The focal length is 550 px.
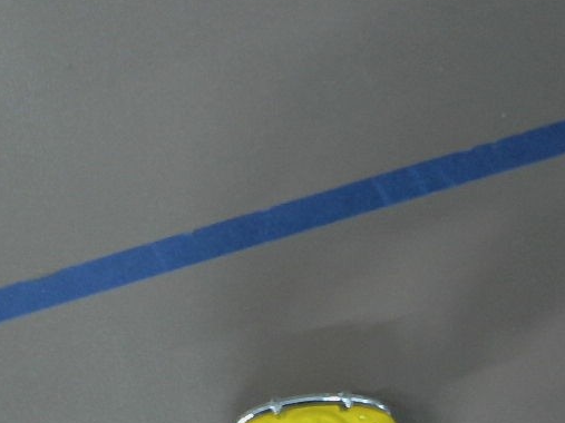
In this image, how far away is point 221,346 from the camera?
17.3 centimetres

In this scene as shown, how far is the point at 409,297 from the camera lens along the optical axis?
166 mm

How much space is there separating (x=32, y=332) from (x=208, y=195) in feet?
0.232

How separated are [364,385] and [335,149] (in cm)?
7.4

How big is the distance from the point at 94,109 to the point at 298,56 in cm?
6.5

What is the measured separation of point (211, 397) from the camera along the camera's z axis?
0.174m

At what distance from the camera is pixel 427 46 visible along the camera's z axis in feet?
0.531

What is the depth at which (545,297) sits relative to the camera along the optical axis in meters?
0.162

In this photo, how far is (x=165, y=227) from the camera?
172 millimetres

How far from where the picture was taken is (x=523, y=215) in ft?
0.529

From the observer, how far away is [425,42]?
0.162 meters

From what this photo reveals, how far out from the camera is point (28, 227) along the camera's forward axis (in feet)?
0.578

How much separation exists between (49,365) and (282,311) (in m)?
0.076

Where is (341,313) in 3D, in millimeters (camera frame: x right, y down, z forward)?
(18, 32, 169)

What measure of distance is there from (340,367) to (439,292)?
0.039m

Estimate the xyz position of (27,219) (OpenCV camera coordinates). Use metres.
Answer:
(-0.079, 0.003, 0.176)

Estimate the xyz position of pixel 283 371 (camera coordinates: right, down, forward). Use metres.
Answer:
(0.000, 0.050, 0.171)

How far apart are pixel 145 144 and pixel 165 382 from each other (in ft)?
0.245
